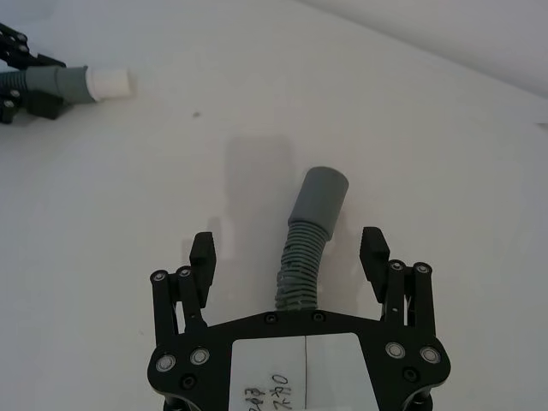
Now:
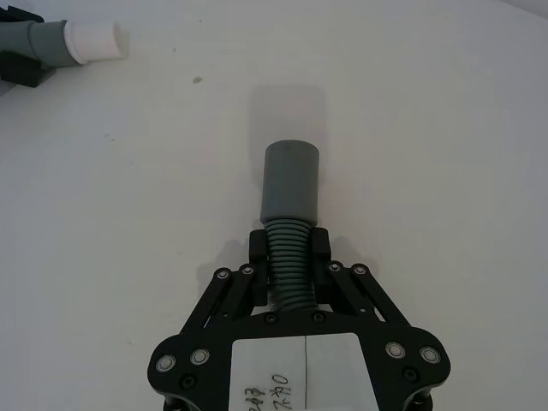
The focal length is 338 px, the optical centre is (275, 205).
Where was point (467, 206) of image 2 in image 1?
[418, 214]
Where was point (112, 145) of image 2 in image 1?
[123, 168]
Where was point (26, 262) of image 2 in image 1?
[46, 267]
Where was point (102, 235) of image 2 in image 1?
[115, 243]
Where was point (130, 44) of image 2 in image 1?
[138, 85]
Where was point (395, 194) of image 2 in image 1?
[361, 205]
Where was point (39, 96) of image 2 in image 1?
[58, 127]
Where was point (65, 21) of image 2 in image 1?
[86, 67]
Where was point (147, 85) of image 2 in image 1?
[154, 119]
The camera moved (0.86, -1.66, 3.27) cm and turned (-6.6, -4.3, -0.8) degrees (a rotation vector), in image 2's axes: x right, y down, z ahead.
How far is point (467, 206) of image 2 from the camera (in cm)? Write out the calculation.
In image 1: (418, 214)
Lens distortion: small
Corrected for the turn = (418, 214) rotated by (6.6, 4.3, 0.8) degrees = (450, 177)
Disparity in y = 177 - 206 = -29 px
Pixels from centre = 177 - 205 = -28 px
Depth = (focal length · move down - pixels from centre · move ahead) / disparity = (338 · (-1.66) - (-28) · 3.27) / (-29) = (-561.08 - (-91.56)) / (-29) = -469.52 / (-29) = 16.2 cm
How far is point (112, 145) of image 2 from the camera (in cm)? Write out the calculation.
In image 1: (123, 168)
Lens distortion: small
Corrected for the turn = (123, 168) rotated by (6.6, 4.3, 0.8) degrees = (151, 128)
Disparity in x = 151 - 112 = 39 px
Pixels from centre = 151 - 275 = -124 px
Depth = (focal length · move right - pixels from centre · move ahead) / disparity = (338 · 0.86 - (-124) · 3.27) / 39 = (290.68 - (-405.48)) / 39 = 696.16 / 39 = 17.9 cm
